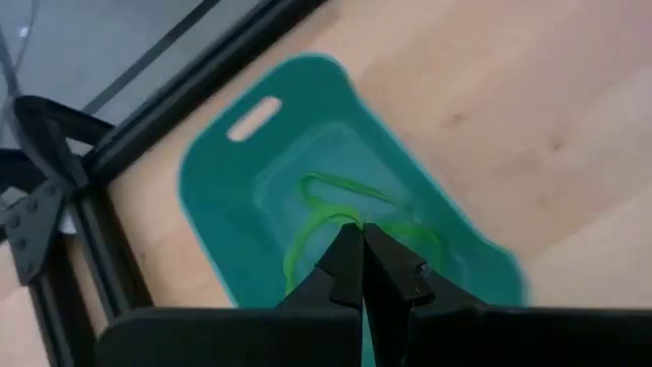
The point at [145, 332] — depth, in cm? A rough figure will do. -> 3 cm, roughly.
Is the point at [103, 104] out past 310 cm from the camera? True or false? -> False.
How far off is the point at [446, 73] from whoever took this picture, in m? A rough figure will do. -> I'd estimate 0.19 m.
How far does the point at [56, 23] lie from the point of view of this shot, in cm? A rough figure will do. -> About 176 cm.
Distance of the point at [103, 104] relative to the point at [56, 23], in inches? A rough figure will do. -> Around 26 in, point to point.
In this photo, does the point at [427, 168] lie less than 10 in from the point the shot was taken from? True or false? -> True.
